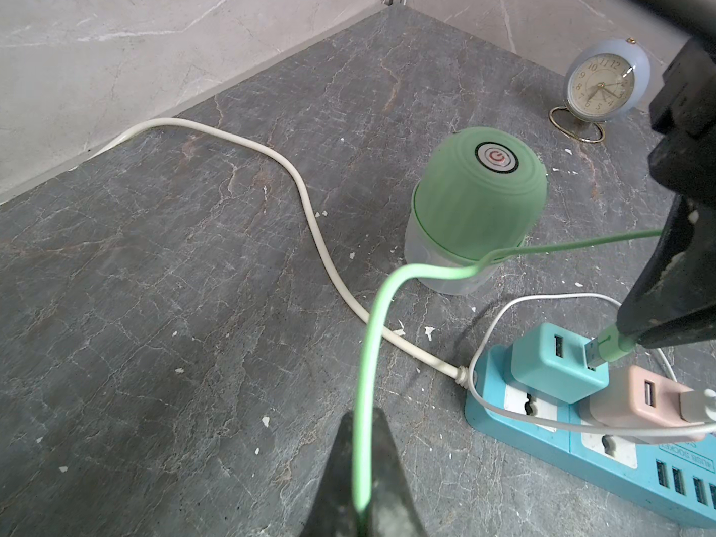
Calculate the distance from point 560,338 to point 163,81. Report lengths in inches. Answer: Roughly 18in.
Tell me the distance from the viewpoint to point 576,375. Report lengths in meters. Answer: That's 0.19m.
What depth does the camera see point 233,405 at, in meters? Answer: It's 0.23m away.
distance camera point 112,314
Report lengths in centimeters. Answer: Maybe 26cm.
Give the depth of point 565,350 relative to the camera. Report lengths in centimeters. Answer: 19cm from the camera.
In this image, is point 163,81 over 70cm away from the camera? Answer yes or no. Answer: No.
